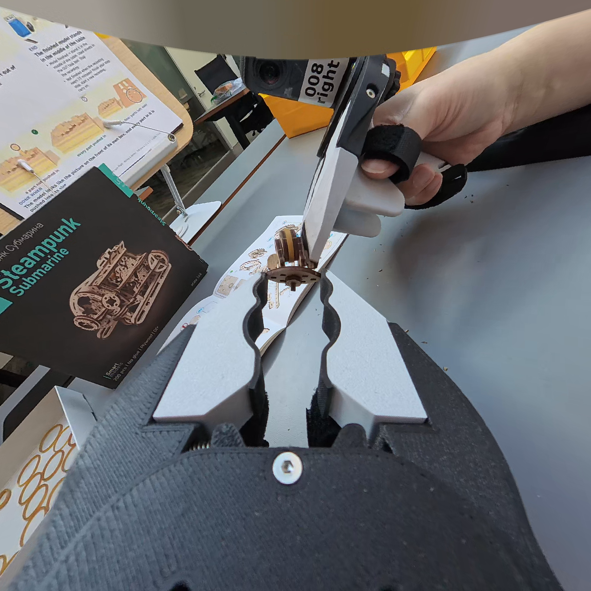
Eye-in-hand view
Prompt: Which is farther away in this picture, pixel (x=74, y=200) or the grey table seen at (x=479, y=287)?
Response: pixel (x=74, y=200)

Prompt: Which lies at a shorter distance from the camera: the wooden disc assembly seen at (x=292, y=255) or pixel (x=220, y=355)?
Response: pixel (x=220, y=355)

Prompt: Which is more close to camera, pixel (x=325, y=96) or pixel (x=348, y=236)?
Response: pixel (x=325, y=96)

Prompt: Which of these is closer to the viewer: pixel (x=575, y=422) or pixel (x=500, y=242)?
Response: pixel (x=575, y=422)

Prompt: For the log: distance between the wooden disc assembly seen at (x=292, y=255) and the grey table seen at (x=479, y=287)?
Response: approximately 13.3 centimetres

